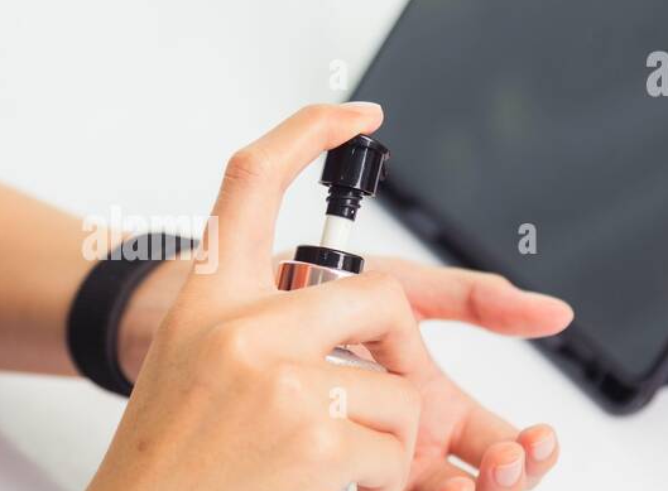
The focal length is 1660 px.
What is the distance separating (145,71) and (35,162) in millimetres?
85

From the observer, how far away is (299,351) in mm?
527

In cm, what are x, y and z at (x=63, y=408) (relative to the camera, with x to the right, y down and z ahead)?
(-13, 8, 77)

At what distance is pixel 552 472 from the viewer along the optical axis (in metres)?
0.74

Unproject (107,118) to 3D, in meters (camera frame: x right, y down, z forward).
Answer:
(-0.12, -0.07, 0.90)

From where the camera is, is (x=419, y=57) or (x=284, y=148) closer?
(x=284, y=148)

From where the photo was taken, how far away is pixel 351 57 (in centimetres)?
93

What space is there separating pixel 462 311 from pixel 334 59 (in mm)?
260

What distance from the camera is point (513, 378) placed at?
78cm

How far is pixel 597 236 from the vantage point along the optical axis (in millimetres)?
777

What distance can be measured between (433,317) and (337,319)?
0.19 meters

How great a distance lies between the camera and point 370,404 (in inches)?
21.2

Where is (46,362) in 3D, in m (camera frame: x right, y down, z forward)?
(-0.13, 0.05, 0.77)

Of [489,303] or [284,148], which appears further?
[489,303]

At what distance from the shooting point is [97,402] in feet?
2.55

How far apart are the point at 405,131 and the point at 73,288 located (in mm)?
195

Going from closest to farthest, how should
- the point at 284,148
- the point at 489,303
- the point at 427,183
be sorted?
the point at 284,148 < the point at 489,303 < the point at 427,183

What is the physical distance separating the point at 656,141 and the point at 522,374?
12 cm

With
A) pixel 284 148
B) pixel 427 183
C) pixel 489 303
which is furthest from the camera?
pixel 427 183

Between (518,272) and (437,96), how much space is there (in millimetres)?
107

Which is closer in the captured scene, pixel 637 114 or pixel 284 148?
pixel 284 148

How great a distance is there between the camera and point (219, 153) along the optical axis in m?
0.88

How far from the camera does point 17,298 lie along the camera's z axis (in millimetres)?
770
